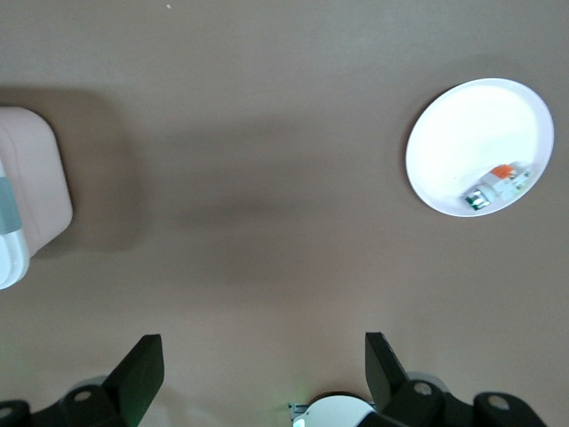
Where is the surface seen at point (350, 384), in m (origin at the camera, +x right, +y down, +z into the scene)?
(0.121, 0.321, 0.647)

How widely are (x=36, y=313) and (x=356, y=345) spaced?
59.8cm

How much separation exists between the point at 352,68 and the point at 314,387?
0.563 metres

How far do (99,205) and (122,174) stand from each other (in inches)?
2.81

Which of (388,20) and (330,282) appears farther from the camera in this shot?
(330,282)

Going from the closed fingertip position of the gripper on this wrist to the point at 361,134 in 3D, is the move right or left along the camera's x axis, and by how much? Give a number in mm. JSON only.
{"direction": "right", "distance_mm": 114}

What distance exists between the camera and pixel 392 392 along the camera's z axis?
11.2 centimetres

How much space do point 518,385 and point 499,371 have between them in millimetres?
50

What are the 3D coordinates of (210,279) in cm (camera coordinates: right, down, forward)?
(-12.9, 11.0, 58.3)

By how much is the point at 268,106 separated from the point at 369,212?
0.699 feet

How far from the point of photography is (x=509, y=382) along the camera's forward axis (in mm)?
616

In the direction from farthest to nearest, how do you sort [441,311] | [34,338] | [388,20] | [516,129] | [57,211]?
[34,338] → [441,311] → [57,211] → [516,129] → [388,20]

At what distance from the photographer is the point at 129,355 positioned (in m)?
0.130

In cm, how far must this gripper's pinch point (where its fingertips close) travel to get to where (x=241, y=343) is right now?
50.4

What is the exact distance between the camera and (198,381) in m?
0.673

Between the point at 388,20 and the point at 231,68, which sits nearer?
the point at 388,20

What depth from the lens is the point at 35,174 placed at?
0.451 m

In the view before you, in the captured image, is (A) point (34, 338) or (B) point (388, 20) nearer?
(B) point (388, 20)

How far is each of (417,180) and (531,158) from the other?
150 mm

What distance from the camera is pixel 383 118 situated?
466 millimetres

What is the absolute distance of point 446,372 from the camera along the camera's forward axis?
2.027 ft

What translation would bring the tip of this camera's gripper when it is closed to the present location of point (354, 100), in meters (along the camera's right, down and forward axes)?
(0.102, -0.214, 0.297)

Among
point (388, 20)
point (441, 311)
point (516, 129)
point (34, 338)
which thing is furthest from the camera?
point (34, 338)

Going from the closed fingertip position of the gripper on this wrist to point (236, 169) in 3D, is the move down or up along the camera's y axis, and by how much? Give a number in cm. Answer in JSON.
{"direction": "up", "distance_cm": 12.7}

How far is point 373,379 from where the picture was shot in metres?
0.135

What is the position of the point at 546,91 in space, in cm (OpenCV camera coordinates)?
(33.3, -15.9, 43.7)

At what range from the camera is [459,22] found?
41.7 centimetres
